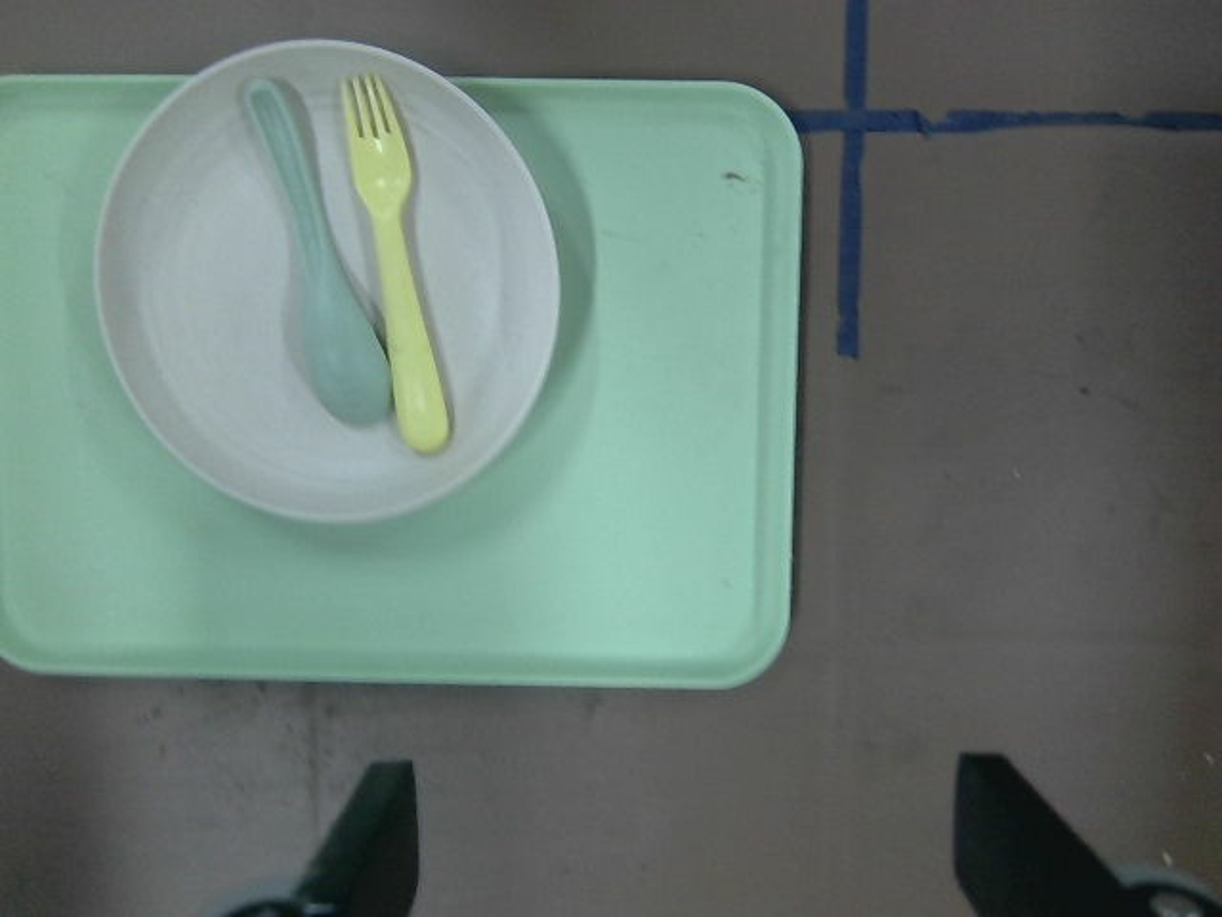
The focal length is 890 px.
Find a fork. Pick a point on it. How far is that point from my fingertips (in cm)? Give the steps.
Where the fingertips would meet: at (681, 780), depth: about 16.0 cm
Fork: at (379, 157), depth: about 38.0 cm
Ahead = object depth - fingertip depth = 38.0 - 16.0 = 22.0 cm
Right of the fingertips: about -11.3 cm
Down from the fingertips: about -18.8 cm
Distance = sqrt(ahead^2 + right^2 + down^2) = sqrt(22.0^2 + (-11.3)^2 + (-18.8)^2) = 31.1 cm
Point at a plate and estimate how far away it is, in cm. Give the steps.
Location: (197, 277)
Edges: (326, 41), (326, 520)
Size in the image = 520 - 41 = 479 px
Actual size: about 20.1 cm
Depth = focal length * actual size / size in the image = 890 * 20.1 / 479 = 37.3 cm
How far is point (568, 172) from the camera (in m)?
0.394
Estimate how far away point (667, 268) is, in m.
0.399
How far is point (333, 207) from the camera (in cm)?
39.3
